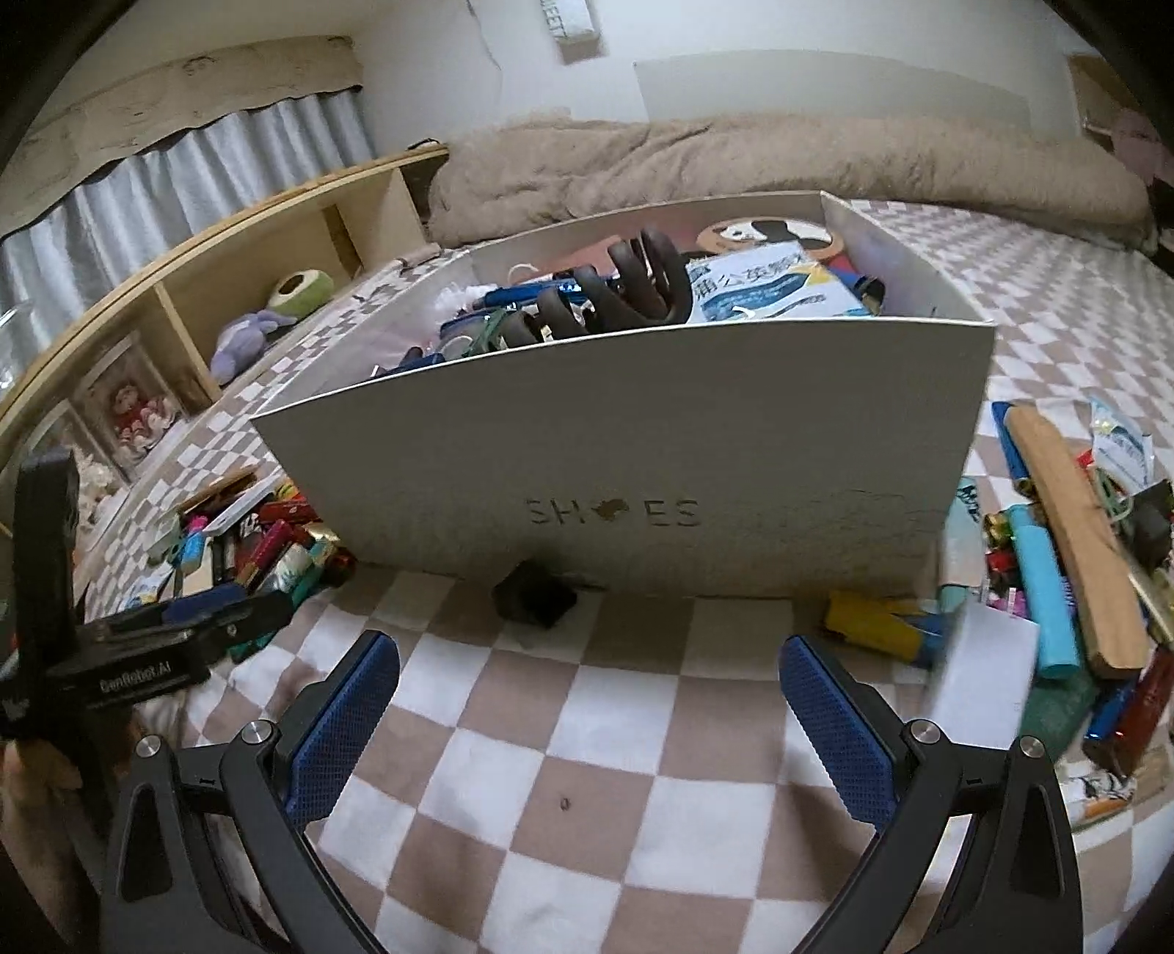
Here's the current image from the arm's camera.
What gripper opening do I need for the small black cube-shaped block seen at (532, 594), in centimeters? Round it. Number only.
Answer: 3
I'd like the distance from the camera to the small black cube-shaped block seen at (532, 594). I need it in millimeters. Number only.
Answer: 179
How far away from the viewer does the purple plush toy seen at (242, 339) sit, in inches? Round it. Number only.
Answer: 24
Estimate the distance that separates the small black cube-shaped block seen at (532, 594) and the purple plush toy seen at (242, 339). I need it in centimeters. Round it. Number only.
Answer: 82
